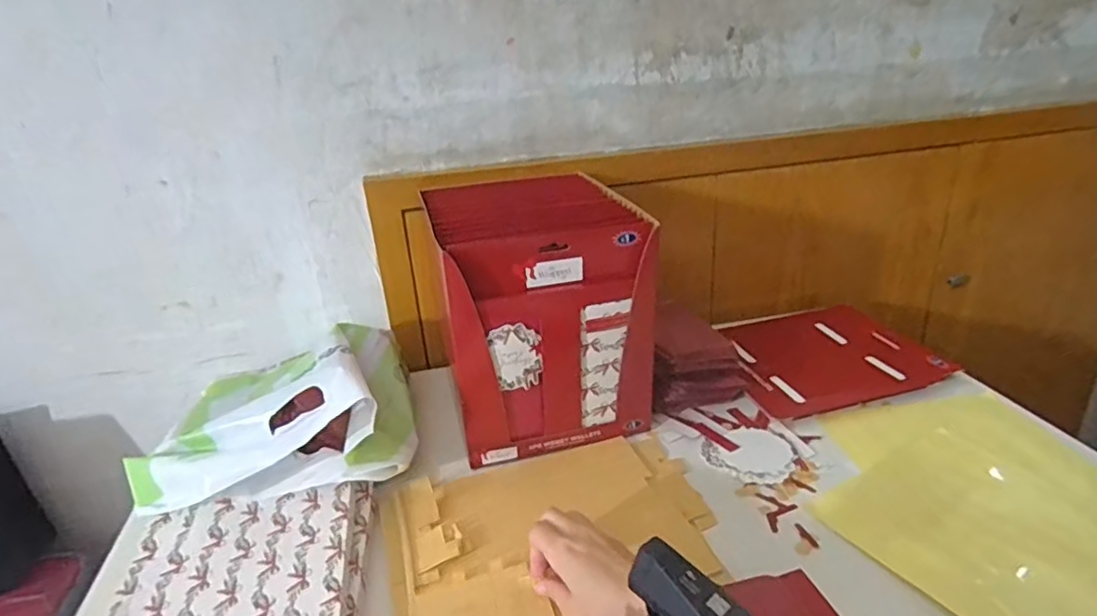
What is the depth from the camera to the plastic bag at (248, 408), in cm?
62.1
